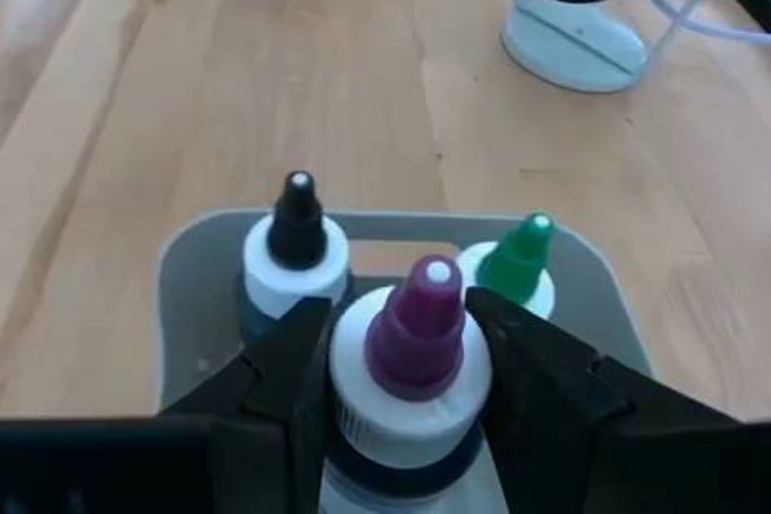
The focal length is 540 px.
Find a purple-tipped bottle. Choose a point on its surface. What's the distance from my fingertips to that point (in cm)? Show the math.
Where the fingertips would meet: at (400, 310), depth ~ 10.9 cm
Purple-tipped bottle: at (414, 351), depth ~ 7.5 cm
Ahead = object depth - fingertip depth = 7.5 - 10.9 = -3.4 cm
Right of the fingertips ~ -0.1 cm
Down from the fingertips ~ 0.0 cm
Total distance = sqrt(ahead**2 + right**2 + down**2) = sqrt((-3.4)**2 + (-0.1)**2 + 0.0**2) = 3.4 cm
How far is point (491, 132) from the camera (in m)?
0.326
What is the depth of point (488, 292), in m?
0.103
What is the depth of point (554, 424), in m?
0.070
